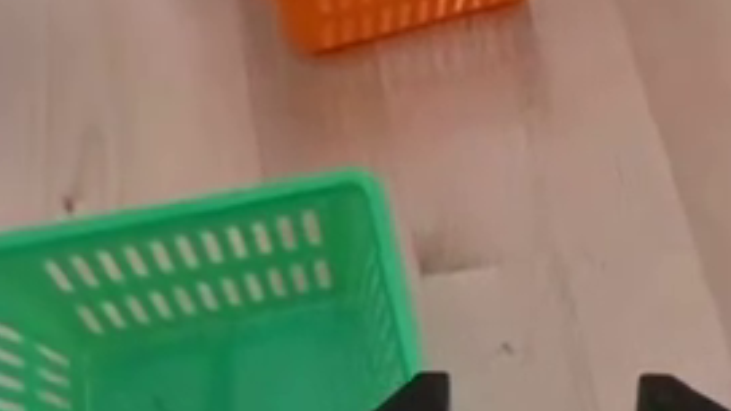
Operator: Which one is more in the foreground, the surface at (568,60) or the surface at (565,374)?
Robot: the surface at (565,374)
